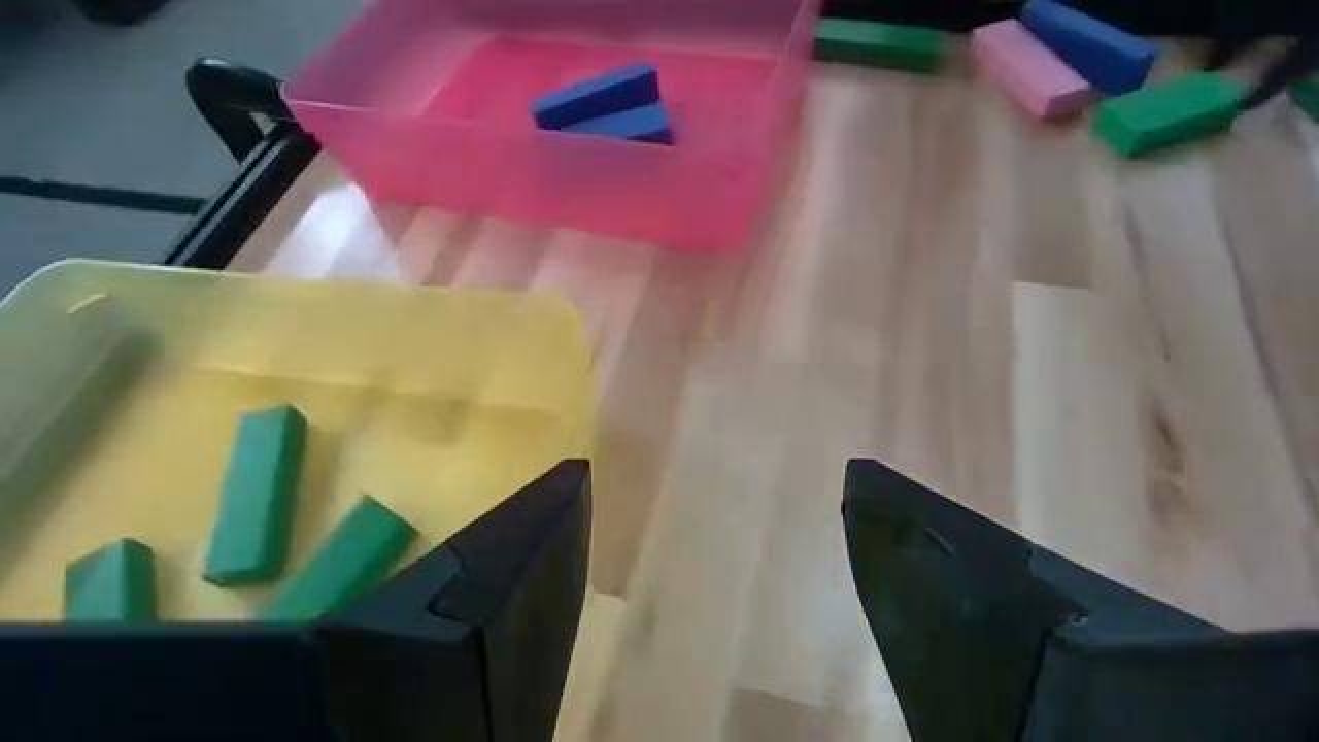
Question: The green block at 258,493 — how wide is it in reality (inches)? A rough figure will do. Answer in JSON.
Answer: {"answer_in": 1}

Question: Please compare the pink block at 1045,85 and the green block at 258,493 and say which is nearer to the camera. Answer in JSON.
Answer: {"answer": "green block"}

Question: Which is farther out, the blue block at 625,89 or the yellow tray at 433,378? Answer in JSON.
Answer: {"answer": "blue block"}

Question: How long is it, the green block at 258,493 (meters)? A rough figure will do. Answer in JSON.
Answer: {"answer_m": 0.08}

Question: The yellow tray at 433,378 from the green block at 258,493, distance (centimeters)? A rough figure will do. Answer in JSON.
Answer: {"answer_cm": 8}

